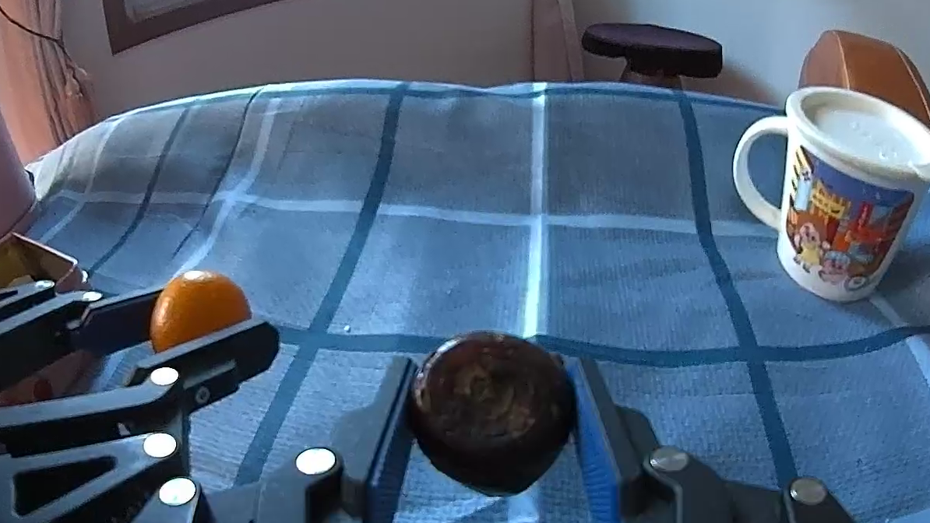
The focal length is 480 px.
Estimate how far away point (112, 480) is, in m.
0.062
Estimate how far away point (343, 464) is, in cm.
7.7
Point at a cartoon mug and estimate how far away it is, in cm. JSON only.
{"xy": [861, 161], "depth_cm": 16.5}
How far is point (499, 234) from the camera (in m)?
0.274
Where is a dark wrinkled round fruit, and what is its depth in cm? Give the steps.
Location: (488, 399)
Edges: (417, 373), (562, 446)
Size in pixels = sqrt((562 - 417)^2 + (446 - 373)^2) = 162 px
Real size: about 3.7 cm
Distance = focal length * real size / size in pixels = 480 * 3.7 / 162 = 11.0 cm
